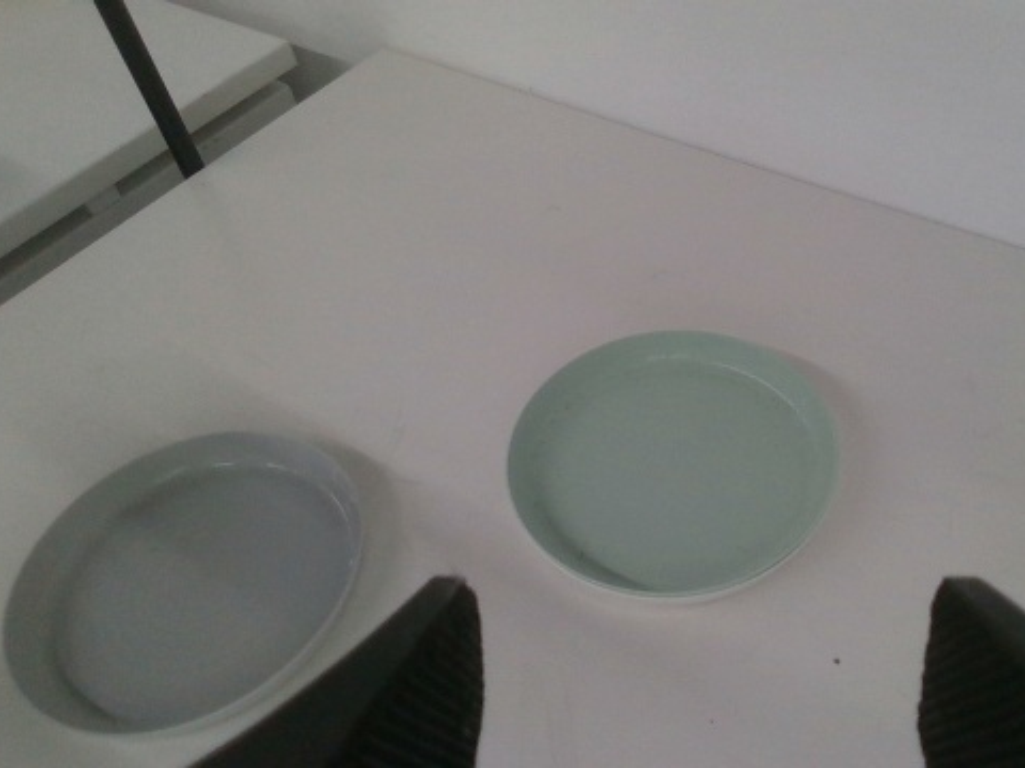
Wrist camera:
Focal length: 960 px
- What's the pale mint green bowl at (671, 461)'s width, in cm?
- 18.3 centimeters
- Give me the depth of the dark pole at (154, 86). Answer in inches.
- 29.5 inches
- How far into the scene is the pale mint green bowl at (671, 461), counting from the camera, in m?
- 0.550 meters
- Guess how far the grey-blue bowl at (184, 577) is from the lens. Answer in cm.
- 52.9 centimeters
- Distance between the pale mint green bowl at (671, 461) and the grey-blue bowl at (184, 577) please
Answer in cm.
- 27.4 centimeters
